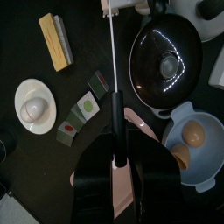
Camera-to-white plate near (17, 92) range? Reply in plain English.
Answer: The z-distance from the camera to the white plate near (17, 92) is 31.6 cm.
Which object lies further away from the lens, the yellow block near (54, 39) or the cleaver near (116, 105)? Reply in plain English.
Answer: In terms of distance to the camera, between the yellow block near (54, 39) and the cleaver near (116, 105) the larger belongs to the yellow block.
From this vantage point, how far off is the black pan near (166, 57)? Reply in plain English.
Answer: Looking through the camera, the black pan near (166, 57) is about 20.1 cm away.
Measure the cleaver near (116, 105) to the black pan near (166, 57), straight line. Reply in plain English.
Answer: Going straight from the cleaver near (116, 105) to the black pan near (166, 57) covers 12.9 cm.
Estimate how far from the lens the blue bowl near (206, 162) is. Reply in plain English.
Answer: Measured from the camera, the blue bowl near (206, 162) is 29.0 cm away.
